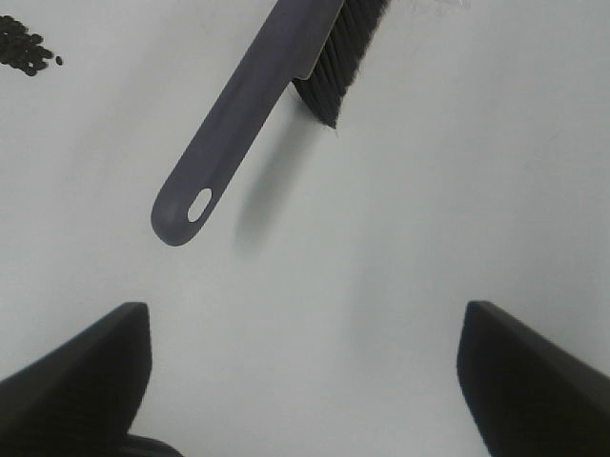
The brush located at 310,43 — how much sideways and how much up or down to line up in centimetres?
Answer:
0.8 centimeters right; 6.4 centimeters up.
How far forward of the tool tip is the brush located at 310,43, along the tool axis in centimetres?
Answer:
23.8 centimeters.
